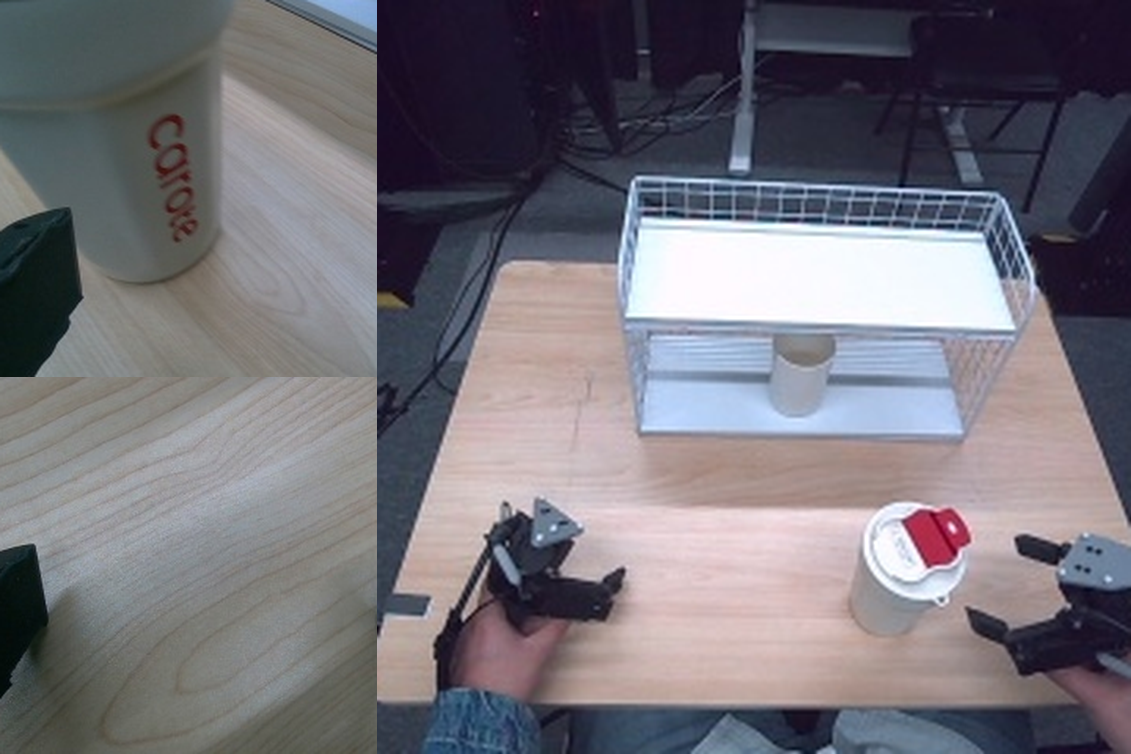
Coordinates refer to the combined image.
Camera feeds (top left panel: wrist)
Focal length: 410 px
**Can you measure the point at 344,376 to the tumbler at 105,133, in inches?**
5

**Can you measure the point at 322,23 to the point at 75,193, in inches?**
10

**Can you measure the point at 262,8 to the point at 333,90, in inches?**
5

